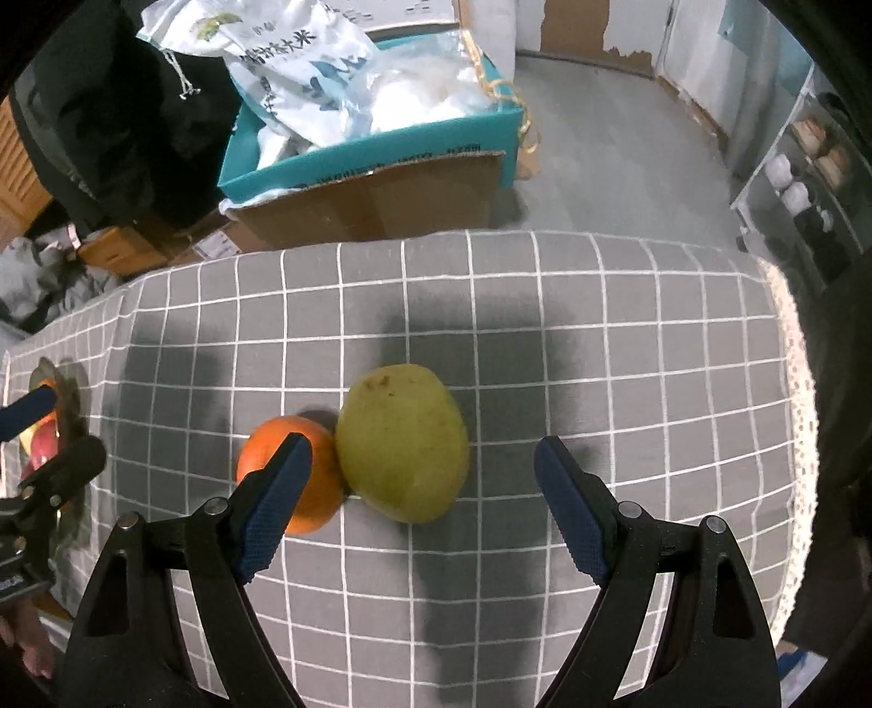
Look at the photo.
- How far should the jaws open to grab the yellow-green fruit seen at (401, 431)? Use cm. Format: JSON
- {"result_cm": 5.7}
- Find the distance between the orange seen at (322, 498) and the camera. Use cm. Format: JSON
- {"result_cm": 13.9}
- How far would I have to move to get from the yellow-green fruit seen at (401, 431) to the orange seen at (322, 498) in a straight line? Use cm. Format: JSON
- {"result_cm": 5.2}
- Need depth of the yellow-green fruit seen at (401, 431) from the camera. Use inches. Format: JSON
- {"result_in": 5.1}
